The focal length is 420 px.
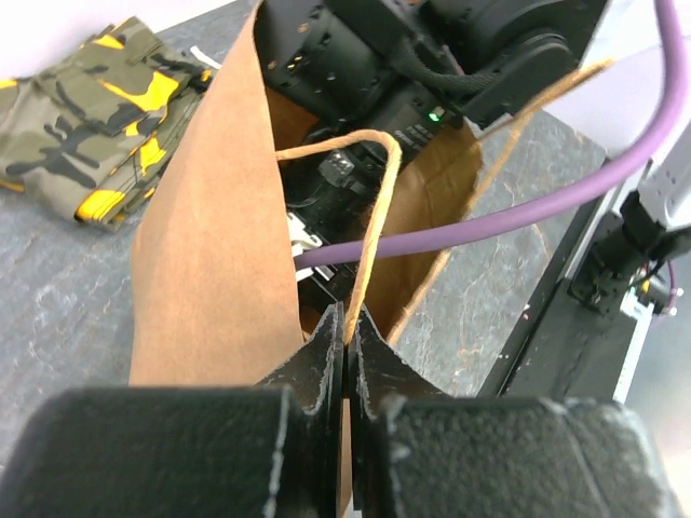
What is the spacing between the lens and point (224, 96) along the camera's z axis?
19.0cm

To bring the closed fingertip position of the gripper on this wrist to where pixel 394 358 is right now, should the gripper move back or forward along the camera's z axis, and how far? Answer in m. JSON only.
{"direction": "back", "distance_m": 0.054}

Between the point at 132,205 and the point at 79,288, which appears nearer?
the point at 79,288

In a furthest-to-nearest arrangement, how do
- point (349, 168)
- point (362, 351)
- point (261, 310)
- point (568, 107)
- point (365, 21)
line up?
point (568, 107) → point (349, 168) → point (365, 21) → point (261, 310) → point (362, 351)

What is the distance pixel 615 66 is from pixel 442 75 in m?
0.697

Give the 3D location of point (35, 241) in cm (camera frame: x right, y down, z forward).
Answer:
(-34.6, -2.1, 45.7)

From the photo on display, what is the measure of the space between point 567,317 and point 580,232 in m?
0.165

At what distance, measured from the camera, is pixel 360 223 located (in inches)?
11.33

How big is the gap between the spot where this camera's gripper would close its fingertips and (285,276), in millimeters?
33

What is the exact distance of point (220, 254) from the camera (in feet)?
0.597

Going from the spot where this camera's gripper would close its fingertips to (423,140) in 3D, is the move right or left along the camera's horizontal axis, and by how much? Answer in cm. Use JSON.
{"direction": "right", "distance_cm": 4.4}

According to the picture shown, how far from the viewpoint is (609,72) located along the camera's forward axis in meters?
0.736

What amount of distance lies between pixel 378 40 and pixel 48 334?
1.366 feet

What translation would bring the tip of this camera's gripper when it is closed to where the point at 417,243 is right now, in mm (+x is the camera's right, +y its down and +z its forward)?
(25, -25, 2)

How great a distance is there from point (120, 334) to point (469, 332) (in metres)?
0.388

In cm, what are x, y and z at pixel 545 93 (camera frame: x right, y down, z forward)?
(10.2, -8.8, 22.1)

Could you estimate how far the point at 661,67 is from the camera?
0.693 metres

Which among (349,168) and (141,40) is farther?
(141,40)

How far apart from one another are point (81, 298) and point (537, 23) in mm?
465

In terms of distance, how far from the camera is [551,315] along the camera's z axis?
551 mm

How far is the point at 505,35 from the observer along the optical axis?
7.85 inches

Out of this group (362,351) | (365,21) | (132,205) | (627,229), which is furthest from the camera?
(627,229)

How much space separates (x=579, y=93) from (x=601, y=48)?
65.6cm

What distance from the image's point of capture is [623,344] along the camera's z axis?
1.804ft

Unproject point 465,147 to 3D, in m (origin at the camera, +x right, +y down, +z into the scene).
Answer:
(0.080, -0.079, 0.295)

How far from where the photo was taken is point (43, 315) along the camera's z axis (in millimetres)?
420

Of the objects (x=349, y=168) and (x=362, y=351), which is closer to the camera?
(x=362, y=351)
